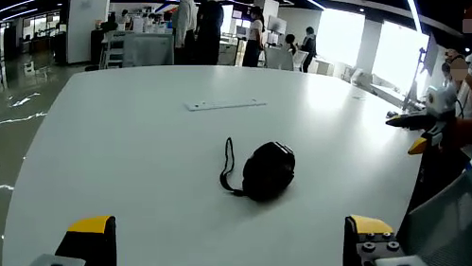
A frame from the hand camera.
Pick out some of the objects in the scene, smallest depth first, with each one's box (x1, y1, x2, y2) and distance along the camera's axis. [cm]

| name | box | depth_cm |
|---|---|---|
| white ruler | [184, 98, 267, 112] | 60.2 |
| gray mesh chair | [123, 33, 174, 67] | 142.0 |
| gray mesh chair | [265, 47, 294, 71] | 173.7 |
| gray mesh chair | [293, 50, 308, 71] | 379.7 |
| white pillar | [355, 19, 382, 74] | 416.0 |

